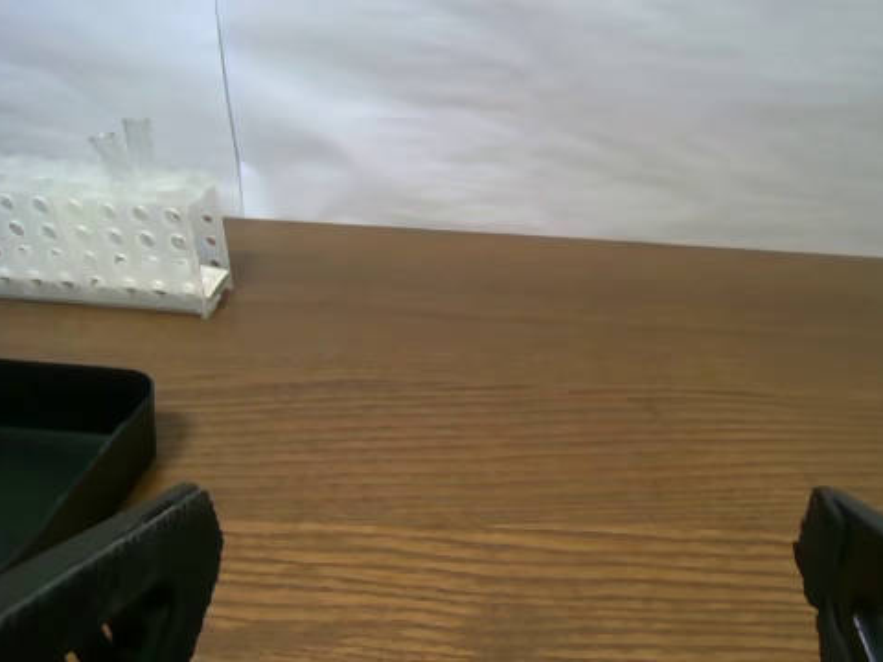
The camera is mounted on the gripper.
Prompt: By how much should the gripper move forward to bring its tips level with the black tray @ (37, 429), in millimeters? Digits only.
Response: 193

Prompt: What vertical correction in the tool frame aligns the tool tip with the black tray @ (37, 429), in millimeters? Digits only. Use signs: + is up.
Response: -131

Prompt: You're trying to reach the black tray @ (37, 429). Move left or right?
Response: left

